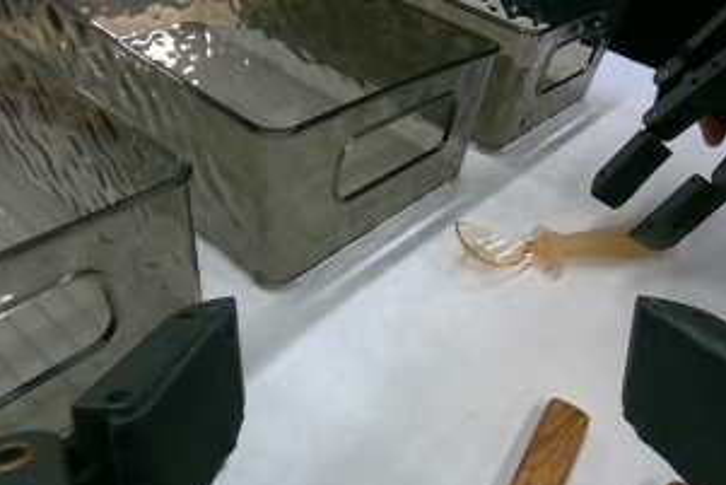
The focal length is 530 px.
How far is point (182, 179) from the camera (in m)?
0.15
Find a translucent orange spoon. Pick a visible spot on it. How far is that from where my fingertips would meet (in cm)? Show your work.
Where the fingertips would meet: pixel (437, 324), depth ~ 11.4 cm
Translucent orange spoon: pixel (551, 247), depth ~ 26.3 cm
Forward = object depth - fingertip depth = 26.3 - 11.4 = 14.9 cm
Right of the fingertips ~ 7.0 cm
Down from the fingertips ~ -2.9 cm
Total distance = sqrt(forward**2 + right**2 + down**2) = sqrt(14.9**2 + 7.0**2 + (-2.9)**2) = 16.7 cm
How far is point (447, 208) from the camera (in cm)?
28.8
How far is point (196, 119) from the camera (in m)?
0.19
